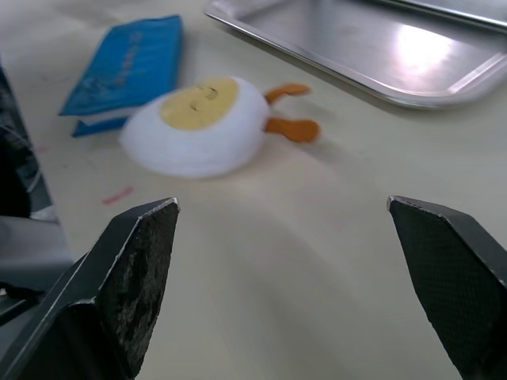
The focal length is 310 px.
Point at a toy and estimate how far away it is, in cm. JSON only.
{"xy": [200, 131], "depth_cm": 17.9}
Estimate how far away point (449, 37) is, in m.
0.281
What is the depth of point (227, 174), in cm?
20.7
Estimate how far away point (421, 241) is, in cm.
8.3
